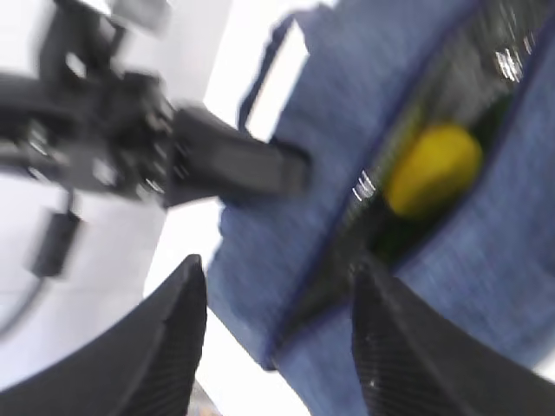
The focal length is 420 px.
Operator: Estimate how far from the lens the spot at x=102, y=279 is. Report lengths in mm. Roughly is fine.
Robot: 568
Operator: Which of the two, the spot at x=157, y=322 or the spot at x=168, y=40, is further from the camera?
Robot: spot at x=168, y=40
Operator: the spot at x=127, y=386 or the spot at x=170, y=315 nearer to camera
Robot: spot at x=127, y=386
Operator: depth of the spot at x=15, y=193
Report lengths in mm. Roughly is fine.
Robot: 623
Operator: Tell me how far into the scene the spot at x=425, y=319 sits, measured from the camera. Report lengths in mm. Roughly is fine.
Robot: 84
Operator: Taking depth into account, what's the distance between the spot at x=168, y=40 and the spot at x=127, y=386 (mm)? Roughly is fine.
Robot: 453
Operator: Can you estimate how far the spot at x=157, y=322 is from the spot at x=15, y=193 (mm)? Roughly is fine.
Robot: 650
